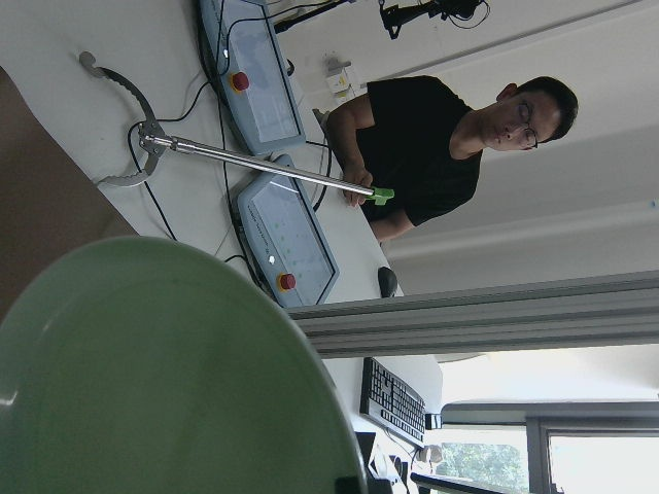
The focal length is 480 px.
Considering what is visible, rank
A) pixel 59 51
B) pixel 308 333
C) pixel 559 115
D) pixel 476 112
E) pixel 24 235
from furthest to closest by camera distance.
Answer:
1. pixel 476 112
2. pixel 559 115
3. pixel 59 51
4. pixel 308 333
5. pixel 24 235

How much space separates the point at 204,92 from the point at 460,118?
3.070 ft

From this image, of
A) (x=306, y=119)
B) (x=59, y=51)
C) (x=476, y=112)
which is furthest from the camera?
(x=476, y=112)

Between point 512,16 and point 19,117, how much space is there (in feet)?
6.939

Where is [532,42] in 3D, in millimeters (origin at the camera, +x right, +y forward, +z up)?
(885, 2077, 900)

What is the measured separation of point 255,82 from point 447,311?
65.3 centimetres

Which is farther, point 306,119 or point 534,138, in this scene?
point 534,138

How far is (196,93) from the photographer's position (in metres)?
0.795

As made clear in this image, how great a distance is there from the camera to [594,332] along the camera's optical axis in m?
0.406

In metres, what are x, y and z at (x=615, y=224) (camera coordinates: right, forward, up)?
(1.493, 2.492, 0.127)

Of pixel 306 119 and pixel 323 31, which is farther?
pixel 323 31

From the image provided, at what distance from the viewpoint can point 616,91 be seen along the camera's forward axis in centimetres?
212.3

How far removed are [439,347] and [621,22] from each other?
2093 millimetres

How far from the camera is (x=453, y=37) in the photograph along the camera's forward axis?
2.146m

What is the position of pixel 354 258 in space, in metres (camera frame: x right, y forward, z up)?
(0.066, 1.261, -0.026)

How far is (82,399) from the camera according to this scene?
23.0 centimetres

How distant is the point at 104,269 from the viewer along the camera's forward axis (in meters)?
0.223

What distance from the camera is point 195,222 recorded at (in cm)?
74.8

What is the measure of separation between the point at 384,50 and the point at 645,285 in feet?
6.987

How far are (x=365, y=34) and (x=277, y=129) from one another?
1516 mm

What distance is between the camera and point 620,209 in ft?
8.004

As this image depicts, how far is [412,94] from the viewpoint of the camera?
4.903 feet

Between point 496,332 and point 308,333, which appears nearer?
point 496,332
